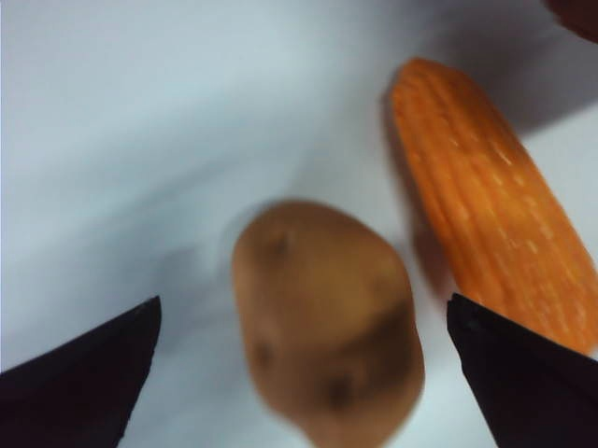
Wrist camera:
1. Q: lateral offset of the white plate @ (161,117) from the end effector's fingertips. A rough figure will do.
left: 7cm
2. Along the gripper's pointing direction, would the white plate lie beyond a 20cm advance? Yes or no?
no
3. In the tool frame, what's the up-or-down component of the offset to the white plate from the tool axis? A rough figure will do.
up: 5cm
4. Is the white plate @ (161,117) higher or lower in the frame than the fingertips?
higher
